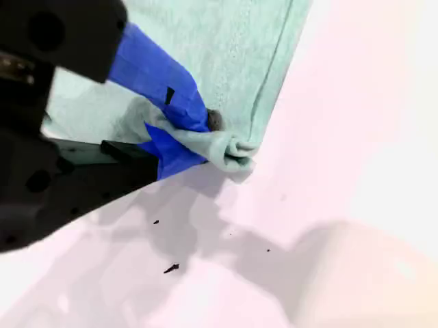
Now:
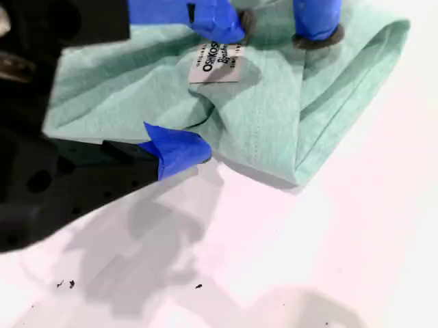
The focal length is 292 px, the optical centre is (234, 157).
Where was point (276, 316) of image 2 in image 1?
[217, 257]
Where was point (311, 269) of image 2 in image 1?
[248, 211]
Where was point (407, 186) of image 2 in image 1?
[354, 108]
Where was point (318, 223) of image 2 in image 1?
[256, 162]
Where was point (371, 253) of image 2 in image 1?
[310, 190]
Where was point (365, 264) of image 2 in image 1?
[303, 203]
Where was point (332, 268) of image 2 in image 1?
[269, 208]
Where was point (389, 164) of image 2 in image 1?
[333, 83]
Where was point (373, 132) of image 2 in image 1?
[315, 43]
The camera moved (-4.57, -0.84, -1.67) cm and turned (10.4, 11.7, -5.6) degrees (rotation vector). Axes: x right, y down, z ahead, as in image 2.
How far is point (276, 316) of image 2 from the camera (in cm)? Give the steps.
Same point in image 1: (217, 257)
Lens distortion: too large to triangulate
Depth by eye ≈ 10.8 cm
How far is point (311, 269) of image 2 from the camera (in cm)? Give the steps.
Same point in image 1: (248, 211)
Lens distortion: too large to triangulate
Depth by eye ≈ 11.0 cm
